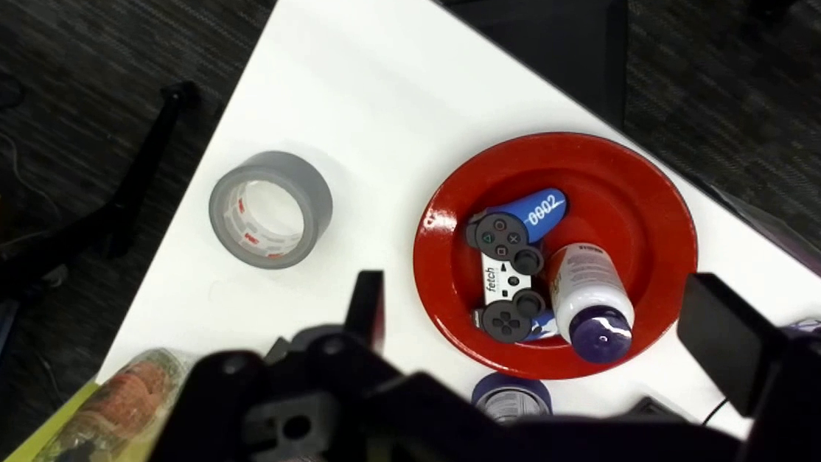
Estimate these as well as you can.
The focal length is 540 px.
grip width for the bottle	2.4 in
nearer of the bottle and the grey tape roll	The bottle
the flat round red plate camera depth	19.0 in
